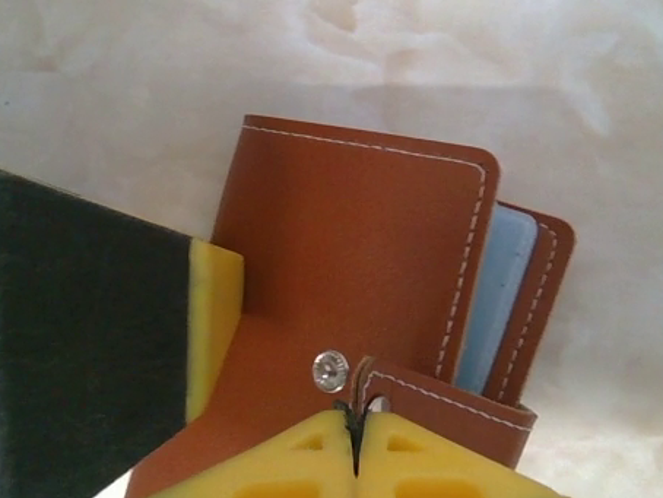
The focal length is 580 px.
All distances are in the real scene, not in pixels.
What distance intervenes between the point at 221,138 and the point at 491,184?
0.075 m

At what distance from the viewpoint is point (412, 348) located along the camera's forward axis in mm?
124

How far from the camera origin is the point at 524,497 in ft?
0.215

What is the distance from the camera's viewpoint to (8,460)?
8.5cm

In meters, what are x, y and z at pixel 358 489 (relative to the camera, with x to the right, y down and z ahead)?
(0.003, 0.028, 0.069)

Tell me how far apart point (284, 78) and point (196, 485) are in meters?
0.111

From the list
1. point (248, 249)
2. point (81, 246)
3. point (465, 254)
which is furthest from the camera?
point (248, 249)

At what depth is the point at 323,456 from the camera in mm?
77

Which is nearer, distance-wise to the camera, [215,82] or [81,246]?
[81,246]

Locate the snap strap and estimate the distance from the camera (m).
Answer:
(450, 405), 0.115 m

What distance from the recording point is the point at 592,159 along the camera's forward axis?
0.452 ft

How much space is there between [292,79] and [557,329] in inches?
3.66

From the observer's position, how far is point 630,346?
0.135 metres

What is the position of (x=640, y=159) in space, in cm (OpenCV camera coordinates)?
(7.5, -2.2, 13.6)

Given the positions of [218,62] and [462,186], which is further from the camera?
[218,62]

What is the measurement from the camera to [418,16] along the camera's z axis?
146 mm

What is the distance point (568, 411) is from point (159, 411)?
0.095 metres

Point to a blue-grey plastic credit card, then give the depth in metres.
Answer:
(489, 295), 0.126 metres

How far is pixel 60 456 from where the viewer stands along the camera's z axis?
9.1 cm
